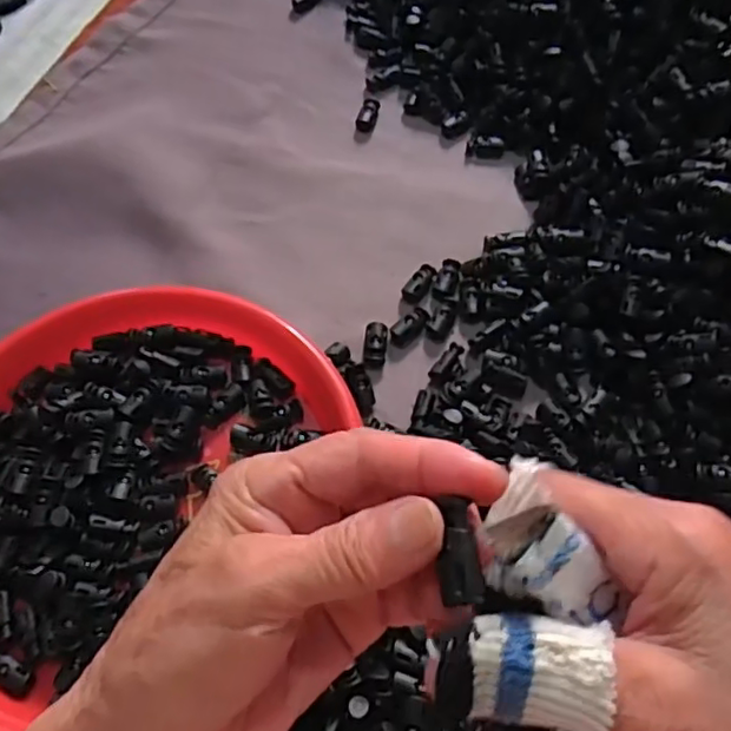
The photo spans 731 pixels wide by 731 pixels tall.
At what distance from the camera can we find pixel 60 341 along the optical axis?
430 mm

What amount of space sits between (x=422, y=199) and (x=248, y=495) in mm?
348

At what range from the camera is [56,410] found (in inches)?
15.65

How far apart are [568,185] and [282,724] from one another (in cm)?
38.5

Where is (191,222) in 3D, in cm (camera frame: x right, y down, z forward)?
(-12.1, -9.9, 48.0)

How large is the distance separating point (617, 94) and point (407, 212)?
16.5cm

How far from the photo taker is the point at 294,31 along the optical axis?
0.586m

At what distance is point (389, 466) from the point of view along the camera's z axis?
0.633 feet

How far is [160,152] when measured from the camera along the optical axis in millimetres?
510

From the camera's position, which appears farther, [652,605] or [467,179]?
[467,179]

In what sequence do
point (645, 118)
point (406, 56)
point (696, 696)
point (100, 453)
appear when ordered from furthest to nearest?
point (406, 56), point (645, 118), point (100, 453), point (696, 696)

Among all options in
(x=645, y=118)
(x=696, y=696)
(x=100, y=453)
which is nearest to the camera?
(x=696, y=696)

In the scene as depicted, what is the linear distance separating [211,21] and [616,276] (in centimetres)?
41.1

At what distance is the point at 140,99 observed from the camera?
542mm

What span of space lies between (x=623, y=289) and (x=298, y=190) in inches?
9.32

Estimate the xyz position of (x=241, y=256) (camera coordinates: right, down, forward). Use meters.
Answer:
(-0.084, -0.074, 0.469)

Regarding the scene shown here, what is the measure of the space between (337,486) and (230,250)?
30.7 centimetres

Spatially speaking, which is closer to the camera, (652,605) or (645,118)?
(652,605)

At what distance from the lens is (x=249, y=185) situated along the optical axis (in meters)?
0.502

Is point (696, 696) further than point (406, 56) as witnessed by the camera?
No

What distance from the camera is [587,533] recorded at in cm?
17.9

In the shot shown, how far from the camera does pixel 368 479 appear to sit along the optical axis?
0.196 meters

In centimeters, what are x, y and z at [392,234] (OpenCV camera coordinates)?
(1.9, -9.2, 48.4)
